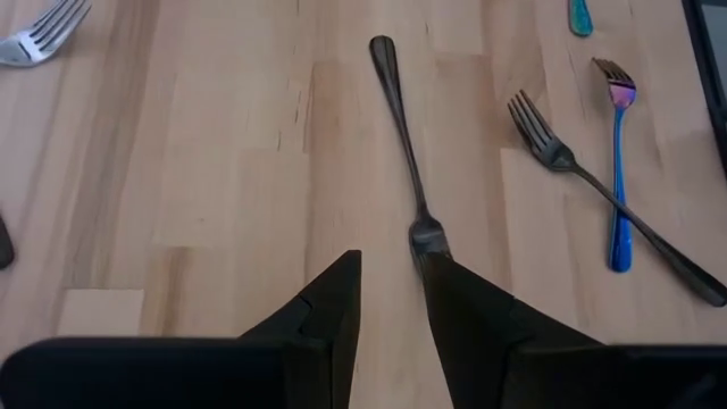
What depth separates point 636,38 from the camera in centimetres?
32.0

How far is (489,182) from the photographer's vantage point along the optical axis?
265mm

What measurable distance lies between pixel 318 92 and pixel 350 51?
4.3 centimetres

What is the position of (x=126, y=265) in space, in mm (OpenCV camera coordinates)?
(-142, 34, 217)

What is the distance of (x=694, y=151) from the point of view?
299mm

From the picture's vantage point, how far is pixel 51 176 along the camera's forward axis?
22.3 centimetres

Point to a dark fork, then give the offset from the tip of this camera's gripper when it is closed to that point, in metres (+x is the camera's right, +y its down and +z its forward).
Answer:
(404, 148), offset (0.017, -0.061, 0.151)

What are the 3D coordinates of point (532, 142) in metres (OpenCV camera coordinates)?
(0.123, -0.048, 0.271)

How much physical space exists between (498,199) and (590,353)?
0.233 metres

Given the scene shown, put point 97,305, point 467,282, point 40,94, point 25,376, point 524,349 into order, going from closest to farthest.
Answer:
1. point 25,376
2. point 524,349
3. point 467,282
4. point 97,305
5. point 40,94

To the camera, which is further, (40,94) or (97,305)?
(40,94)

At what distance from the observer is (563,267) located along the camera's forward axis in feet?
0.845

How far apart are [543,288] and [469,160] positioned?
102 mm

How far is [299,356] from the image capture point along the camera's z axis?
0.133 ft

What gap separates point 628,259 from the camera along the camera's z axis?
26.1 cm

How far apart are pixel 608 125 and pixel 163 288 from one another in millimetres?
343

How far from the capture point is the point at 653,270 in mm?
267

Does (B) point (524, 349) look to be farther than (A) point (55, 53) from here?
No
